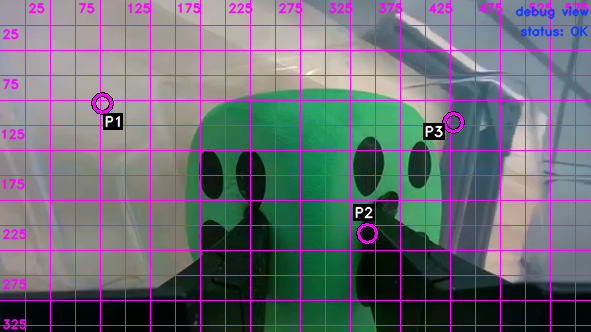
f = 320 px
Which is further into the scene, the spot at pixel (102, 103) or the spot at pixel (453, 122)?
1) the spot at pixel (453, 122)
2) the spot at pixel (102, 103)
1)
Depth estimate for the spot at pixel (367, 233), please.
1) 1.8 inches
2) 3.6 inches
2)
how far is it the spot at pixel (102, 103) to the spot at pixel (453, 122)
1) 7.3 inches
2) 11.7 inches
2)
